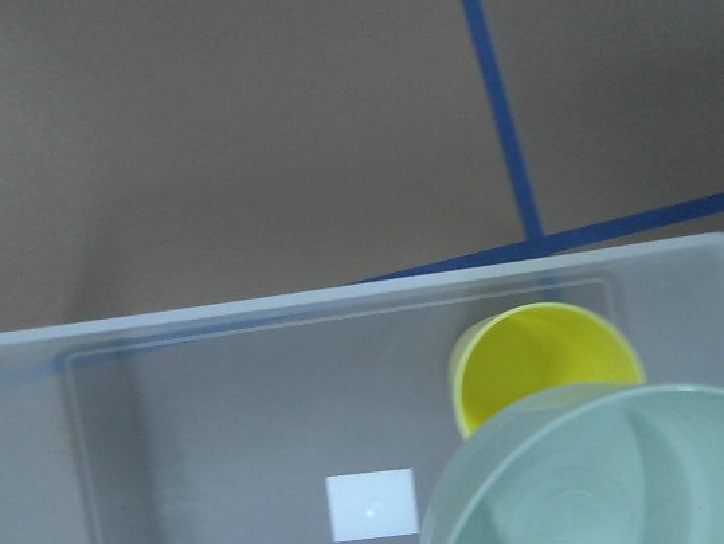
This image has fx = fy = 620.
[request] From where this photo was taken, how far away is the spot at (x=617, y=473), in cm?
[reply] 19.7 cm.
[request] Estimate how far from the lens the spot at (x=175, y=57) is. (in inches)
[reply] 12.7 in.
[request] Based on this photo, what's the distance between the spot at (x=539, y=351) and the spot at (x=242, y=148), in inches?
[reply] 7.1 in.
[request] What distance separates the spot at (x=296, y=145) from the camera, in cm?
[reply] 32.1 cm.
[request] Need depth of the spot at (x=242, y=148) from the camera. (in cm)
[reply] 32.1 cm.
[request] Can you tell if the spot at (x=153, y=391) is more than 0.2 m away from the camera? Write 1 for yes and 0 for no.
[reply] 1
